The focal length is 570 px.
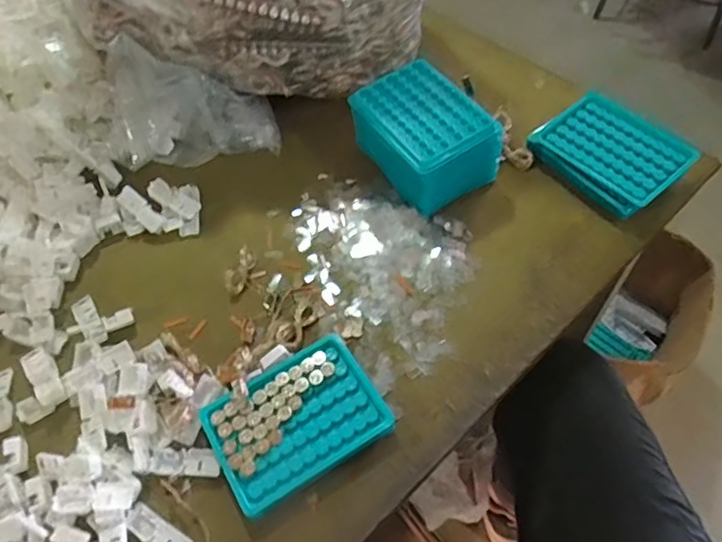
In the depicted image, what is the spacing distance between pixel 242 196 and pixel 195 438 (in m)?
0.257

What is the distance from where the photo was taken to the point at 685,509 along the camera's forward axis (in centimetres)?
48.6

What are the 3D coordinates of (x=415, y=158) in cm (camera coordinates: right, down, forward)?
(4.9, -10.2, 52.1)

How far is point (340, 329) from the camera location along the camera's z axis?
510mm

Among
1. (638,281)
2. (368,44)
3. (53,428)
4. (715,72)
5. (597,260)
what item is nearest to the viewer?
(53,428)

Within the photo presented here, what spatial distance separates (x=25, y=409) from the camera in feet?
1.577

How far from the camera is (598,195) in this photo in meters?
0.555

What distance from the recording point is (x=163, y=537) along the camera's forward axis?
1.385 feet

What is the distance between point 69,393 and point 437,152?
0.378 metres

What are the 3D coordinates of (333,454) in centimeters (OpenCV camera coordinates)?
(-2.1, 14.2, 44.4)

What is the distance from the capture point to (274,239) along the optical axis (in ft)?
1.882

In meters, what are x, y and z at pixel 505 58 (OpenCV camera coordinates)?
(0.173, -0.255, 0.692)

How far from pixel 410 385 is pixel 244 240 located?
0.224 metres

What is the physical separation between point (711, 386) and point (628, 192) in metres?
0.824

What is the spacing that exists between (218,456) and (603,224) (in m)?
0.405

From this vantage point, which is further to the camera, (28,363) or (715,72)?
(715,72)

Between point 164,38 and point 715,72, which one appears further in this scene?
point 715,72

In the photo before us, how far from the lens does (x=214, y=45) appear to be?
22.10 inches

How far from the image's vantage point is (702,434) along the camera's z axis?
119.1 centimetres

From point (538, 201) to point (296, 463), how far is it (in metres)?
0.348

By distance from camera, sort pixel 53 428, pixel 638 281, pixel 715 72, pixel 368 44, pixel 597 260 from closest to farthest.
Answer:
1. pixel 53 428
2. pixel 597 260
3. pixel 368 44
4. pixel 638 281
5. pixel 715 72

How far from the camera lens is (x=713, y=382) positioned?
3.781 feet

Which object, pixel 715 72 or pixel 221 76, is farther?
pixel 715 72
